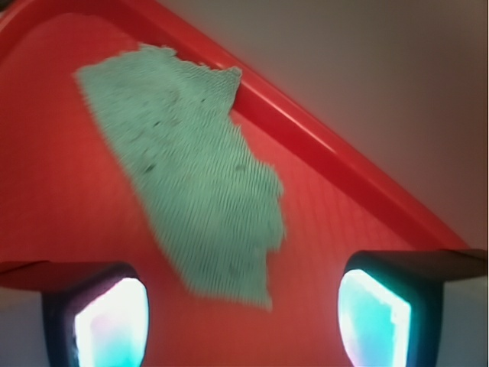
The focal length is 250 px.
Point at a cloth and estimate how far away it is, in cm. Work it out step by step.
Position in the image: (192, 183)
Edges: (144, 45), (263, 306)
Size in the image = sqrt((263 - 144)**2 + (306 - 45)**2) = 287 px
Actual size ~ 16.8 cm
Depth = focal length * actual size / size in the image = 250 * 16.8 / 287 = 14.6 cm
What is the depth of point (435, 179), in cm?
17.5
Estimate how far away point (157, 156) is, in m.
0.135
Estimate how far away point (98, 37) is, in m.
0.143
